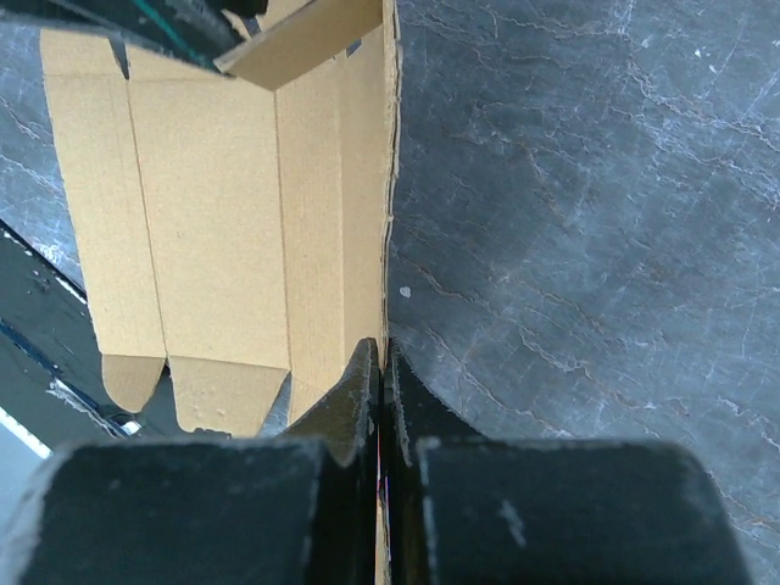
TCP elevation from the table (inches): 5.4
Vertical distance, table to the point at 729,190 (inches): 0.0
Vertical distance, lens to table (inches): 10.9
